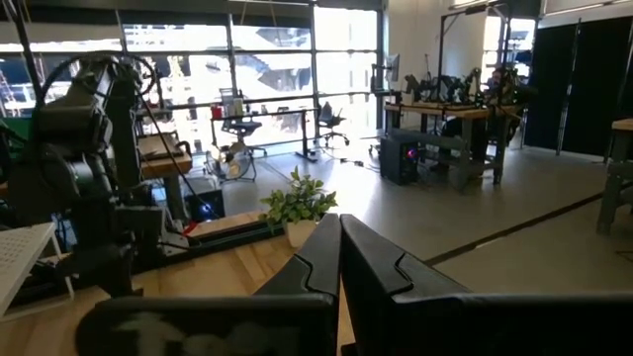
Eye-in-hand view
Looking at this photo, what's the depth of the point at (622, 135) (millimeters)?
2213 millimeters
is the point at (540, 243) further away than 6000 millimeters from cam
no
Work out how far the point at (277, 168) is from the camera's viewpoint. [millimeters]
4533 millimeters
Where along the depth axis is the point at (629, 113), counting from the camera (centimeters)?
363.8 centimeters
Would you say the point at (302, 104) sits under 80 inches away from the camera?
no
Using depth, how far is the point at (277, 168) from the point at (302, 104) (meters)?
1.205 meters
